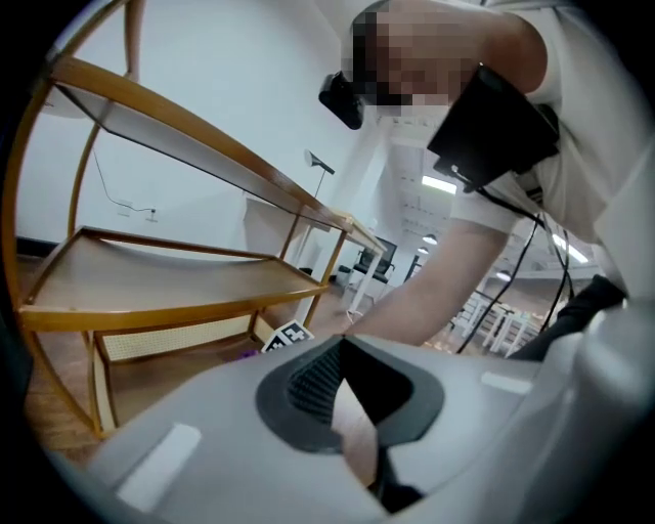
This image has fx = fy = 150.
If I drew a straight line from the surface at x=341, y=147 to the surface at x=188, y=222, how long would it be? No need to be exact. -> 173 centimetres.
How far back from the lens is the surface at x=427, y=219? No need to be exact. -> 466 centimetres.
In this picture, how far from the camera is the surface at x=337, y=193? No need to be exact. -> 194 centimetres.
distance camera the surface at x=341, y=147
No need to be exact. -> 160 centimetres.
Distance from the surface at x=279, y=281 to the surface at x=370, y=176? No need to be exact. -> 218 centimetres.
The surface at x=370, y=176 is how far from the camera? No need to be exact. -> 201 centimetres.
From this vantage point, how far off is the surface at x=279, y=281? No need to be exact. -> 39 centimetres.
